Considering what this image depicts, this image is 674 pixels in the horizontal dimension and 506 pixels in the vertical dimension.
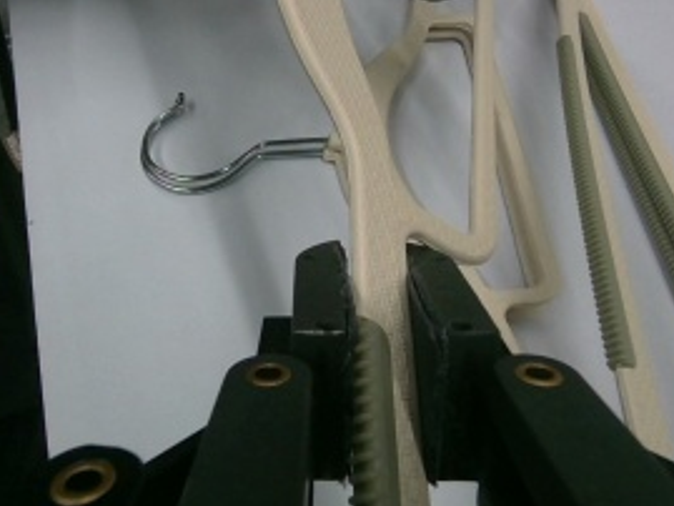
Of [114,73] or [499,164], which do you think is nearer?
[499,164]

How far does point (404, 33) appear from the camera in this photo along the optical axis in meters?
0.264

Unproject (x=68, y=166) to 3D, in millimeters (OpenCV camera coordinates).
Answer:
(-111, -36, 221)

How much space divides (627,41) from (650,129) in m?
0.059

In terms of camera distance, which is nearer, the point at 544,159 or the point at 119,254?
the point at 119,254

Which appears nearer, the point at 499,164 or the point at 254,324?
the point at 254,324

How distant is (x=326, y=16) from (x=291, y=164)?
0.422 feet

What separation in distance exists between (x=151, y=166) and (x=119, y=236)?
32mm

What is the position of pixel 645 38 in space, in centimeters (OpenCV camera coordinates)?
(14.9, -10.4, 26.6)

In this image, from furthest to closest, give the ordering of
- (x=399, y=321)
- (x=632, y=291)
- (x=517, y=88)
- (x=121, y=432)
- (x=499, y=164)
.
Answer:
1. (x=517, y=88)
2. (x=499, y=164)
3. (x=632, y=291)
4. (x=121, y=432)
5. (x=399, y=321)

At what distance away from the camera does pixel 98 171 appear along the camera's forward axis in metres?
0.219

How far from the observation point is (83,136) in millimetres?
230

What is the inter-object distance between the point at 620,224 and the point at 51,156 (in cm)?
22.9

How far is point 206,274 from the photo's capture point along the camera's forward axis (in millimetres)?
195

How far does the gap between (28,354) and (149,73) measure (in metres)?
0.149

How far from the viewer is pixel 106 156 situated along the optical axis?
22.4 centimetres

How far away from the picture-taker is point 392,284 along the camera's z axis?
3.90 inches

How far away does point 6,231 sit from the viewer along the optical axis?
0.307 meters

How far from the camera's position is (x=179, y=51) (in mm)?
259

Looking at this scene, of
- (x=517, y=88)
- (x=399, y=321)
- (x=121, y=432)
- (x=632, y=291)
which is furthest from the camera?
(x=517, y=88)

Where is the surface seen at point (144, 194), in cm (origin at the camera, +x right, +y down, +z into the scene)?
(-7.7, -2.3, 21.4)

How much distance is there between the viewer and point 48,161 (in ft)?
0.729

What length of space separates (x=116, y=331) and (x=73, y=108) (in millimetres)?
114
